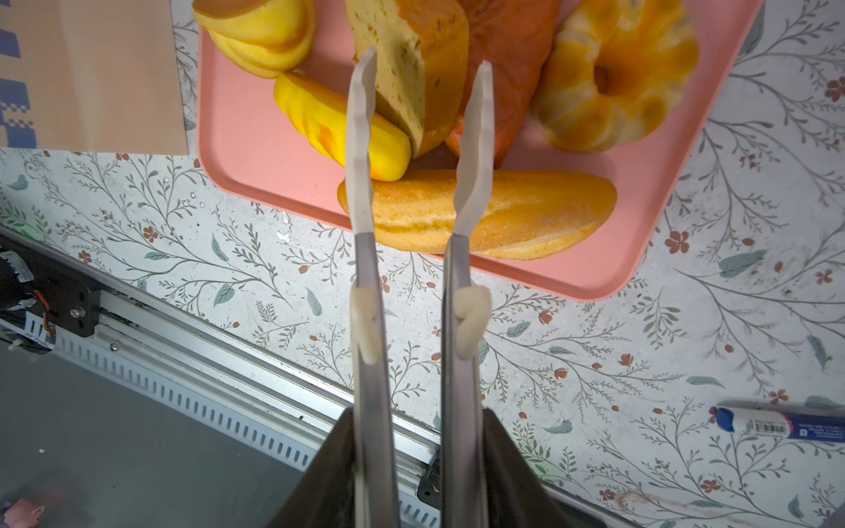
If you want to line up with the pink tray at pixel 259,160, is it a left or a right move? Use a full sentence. The pink tray at pixel 259,160 is positioned to the gripper's left.
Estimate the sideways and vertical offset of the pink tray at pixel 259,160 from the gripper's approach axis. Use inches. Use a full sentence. It's 5.5 inches left and 1.6 inches up in the gripper's frame.
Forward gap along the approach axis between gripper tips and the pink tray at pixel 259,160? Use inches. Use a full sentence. Depth-wise, along the approach, the pink tray at pixel 259,160 lies in front of the fingers by 8.3 inches.
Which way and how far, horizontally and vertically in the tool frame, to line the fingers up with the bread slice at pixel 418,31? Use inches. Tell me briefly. Shift 0.1 inches right and 4.4 inches up.
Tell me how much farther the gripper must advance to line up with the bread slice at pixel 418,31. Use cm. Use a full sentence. Only counting the approach direction, the bread slice at pixel 418,31 is forward of the fingertip plane by 9.0 centimetres.
